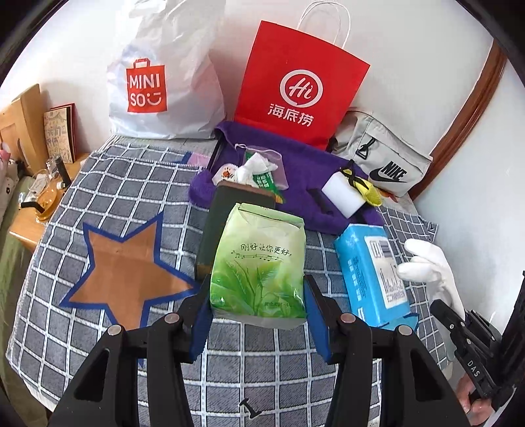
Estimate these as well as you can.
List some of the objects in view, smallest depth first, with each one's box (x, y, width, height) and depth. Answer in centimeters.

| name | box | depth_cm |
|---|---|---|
| green white plastic packet | [210, 203, 96, 126] | 10.6 |
| blue tissue pack | [334, 224, 84, 106] | 22.5 |
| red paper bag | [126, 58, 41, 55] | 23.5 |
| book | [195, 180, 80, 102] | 24.1 |
| red paper bag | [234, 21, 135, 129] | 31.3 |
| purple cloth | [189, 121, 195, 114] | 42.0 |
| white Nike bag | [332, 110, 100, 87] | 42.5 |

